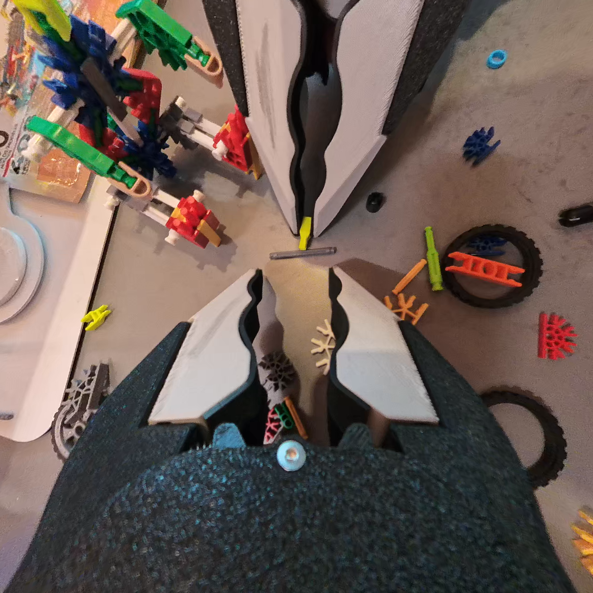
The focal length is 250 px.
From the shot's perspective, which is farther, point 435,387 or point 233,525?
point 435,387

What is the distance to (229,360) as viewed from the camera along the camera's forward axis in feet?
0.254

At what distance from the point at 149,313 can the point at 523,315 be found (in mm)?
226

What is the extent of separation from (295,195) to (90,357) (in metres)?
0.179

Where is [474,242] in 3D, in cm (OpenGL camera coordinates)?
(10.0, 3.0, -14.0)

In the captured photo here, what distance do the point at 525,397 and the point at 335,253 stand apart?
123 millimetres

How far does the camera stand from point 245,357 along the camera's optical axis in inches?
3.09

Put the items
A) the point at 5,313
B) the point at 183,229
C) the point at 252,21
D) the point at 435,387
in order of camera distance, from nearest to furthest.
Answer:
the point at 435,387, the point at 252,21, the point at 183,229, the point at 5,313

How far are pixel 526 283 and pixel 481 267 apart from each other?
2.4 centimetres

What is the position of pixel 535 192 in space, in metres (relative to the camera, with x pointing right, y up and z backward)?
(0.133, 0.058, -0.139)

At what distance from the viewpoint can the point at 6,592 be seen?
0.130 ft

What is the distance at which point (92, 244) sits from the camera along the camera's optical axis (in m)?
0.182

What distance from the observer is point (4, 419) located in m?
0.173

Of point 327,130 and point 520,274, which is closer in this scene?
point 520,274

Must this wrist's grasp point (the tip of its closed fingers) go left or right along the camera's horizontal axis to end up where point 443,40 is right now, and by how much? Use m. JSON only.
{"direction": "right", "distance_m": 0.048}

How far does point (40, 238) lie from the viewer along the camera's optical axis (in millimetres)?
189

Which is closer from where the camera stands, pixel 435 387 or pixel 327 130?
pixel 435 387

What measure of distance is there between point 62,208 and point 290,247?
7.14 inches

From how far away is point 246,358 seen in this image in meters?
0.078

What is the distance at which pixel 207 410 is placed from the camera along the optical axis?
0.209 ft

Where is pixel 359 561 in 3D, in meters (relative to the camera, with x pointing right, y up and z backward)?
(0.010, -0.041, -0.039)

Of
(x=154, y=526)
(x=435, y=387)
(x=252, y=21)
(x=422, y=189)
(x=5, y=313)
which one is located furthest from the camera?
(x=5, y=313)

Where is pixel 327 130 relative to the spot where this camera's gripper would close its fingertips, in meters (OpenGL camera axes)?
(0.020, 0.094, -0.013)

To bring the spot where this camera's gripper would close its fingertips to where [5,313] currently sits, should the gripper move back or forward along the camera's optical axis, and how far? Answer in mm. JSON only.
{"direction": "forward", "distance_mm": 30}

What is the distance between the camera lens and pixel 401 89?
9.3 cm

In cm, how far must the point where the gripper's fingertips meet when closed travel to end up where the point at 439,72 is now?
15.3

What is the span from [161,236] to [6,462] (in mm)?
194
